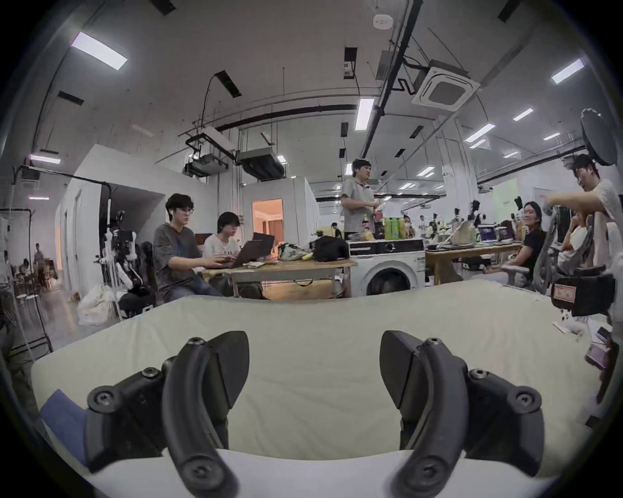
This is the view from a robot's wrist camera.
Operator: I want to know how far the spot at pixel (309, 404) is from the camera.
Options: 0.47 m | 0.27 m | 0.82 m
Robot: 0.27 m
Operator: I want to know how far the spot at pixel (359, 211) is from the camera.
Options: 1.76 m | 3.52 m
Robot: 1.76 m
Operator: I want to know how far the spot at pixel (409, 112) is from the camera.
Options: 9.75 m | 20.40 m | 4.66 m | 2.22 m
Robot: 4.66 m
